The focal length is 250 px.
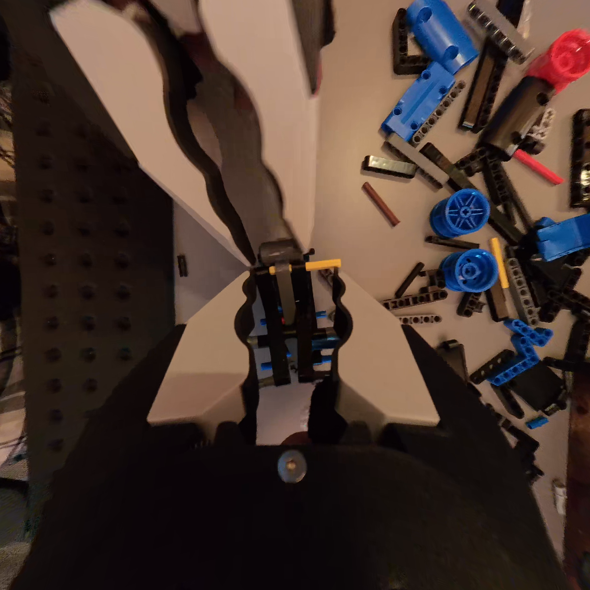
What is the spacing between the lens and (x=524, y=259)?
18.3 centimetres

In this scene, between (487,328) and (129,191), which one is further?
(487,328)

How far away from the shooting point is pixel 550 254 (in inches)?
6.93

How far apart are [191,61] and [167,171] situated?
0.185 feet

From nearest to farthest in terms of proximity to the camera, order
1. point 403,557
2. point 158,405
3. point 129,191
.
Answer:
1. point 403,557
2. point 158,405
3. point 129,191

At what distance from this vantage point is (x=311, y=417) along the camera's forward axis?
194mm

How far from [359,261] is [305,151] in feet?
0.364

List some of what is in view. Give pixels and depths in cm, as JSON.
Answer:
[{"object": "grey end block", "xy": [277, 252], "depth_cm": 13.5}, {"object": "yellow axle", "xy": [322, 265], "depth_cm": 13.3}]

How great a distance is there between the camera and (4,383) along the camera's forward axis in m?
0.165

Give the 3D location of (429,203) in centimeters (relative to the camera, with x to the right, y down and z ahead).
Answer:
(10.2, -6.9, 18.9)

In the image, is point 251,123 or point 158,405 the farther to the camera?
point 251,123

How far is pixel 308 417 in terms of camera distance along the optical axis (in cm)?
19.4

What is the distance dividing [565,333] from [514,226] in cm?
9.6

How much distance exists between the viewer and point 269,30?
0.240 ft

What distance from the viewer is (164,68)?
79 mm

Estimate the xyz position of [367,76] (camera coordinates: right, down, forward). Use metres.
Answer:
(0.054, -0.162, 0.183)

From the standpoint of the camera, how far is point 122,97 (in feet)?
0.276

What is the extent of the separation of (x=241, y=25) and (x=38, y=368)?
0.743 feet
